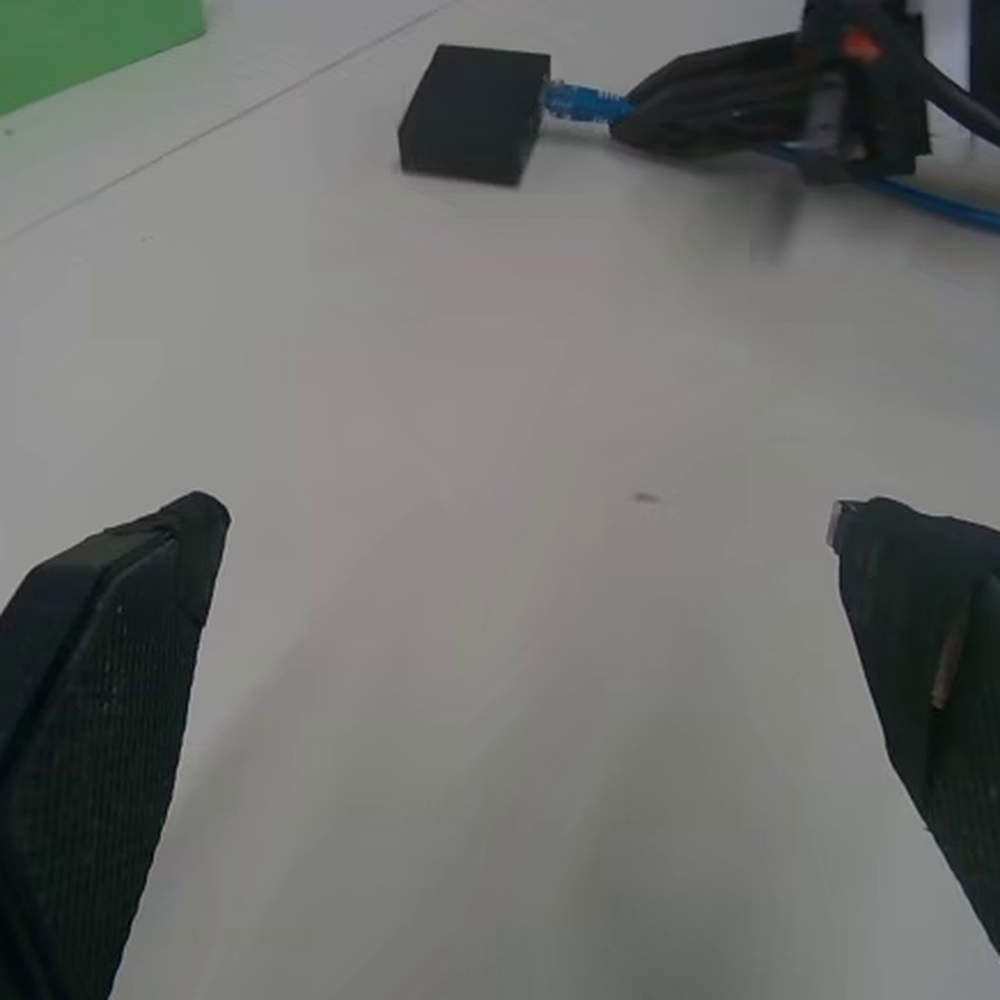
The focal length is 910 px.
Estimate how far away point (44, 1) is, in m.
0.35
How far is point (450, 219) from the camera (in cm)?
29.9
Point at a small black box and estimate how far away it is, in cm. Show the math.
Location: (473, 115)
Opposite edges: (412, 104), (537, 121)
Span in the image = √((537 - 412)² + (121 - 104)²) = 126 px
Physical span ≈ 4.6 cm
Depth = focal length × physical span / span in the image = 910 × 4.6 / 126 = 33.2 cm
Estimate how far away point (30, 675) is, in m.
0.06
